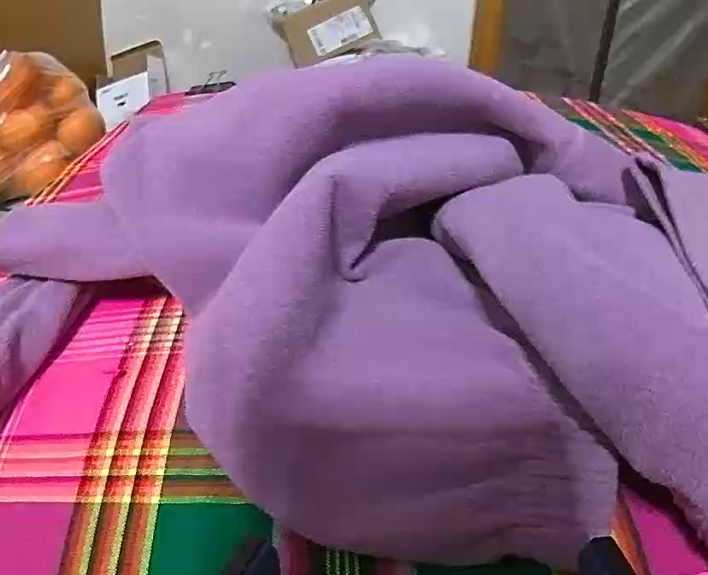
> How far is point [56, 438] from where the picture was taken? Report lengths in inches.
6.5 in.
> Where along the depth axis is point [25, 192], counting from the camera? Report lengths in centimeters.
64.2 cm.
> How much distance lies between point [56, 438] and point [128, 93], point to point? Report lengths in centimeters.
124.9 cm.
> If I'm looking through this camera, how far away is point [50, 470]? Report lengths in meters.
0.153 m.
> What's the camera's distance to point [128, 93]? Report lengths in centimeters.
118.5 cm.
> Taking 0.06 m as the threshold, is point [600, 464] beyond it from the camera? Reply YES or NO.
YES.
